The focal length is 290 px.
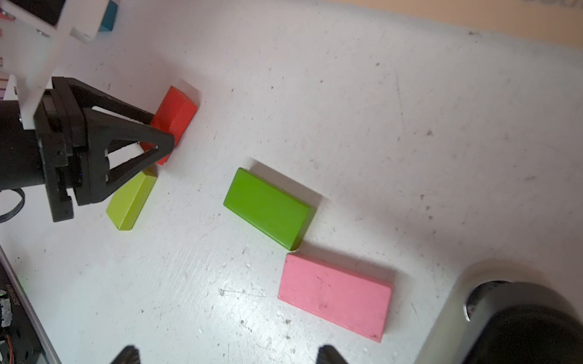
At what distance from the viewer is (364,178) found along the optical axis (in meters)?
0.192

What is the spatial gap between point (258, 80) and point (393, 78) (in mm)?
94

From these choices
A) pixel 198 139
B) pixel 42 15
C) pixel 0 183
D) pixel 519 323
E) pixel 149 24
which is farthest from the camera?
pixel 149 24

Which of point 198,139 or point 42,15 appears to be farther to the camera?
point 198,139

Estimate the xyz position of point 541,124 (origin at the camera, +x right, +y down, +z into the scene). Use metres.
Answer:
(0.116, -0.025, 0.168)

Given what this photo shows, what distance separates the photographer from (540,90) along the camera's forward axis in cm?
17.0

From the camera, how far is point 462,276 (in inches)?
6.57

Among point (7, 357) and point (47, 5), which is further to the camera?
point (7, 357)

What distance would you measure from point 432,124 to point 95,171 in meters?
0.222

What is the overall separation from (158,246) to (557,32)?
0.902 feet

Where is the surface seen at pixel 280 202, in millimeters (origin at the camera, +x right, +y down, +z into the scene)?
(-9, 13, 194)

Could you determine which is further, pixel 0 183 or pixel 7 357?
pixel 7 357

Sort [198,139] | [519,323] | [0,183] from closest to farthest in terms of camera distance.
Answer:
[519,323] → [0,183] → [198,139]

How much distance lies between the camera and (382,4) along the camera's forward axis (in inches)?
7.14

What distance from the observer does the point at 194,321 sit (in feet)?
0.727

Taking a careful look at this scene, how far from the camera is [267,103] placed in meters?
0.223

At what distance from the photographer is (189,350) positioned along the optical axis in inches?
8.64

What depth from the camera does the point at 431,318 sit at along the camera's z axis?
169 mm

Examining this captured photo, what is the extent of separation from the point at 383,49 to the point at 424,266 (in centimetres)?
12.3

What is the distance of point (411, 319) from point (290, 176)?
10.6 centimetres

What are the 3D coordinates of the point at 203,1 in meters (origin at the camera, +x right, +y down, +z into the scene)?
(-0.082, -0.154, 0.262)

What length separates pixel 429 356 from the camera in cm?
16.2

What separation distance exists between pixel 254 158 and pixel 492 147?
0.452 ft
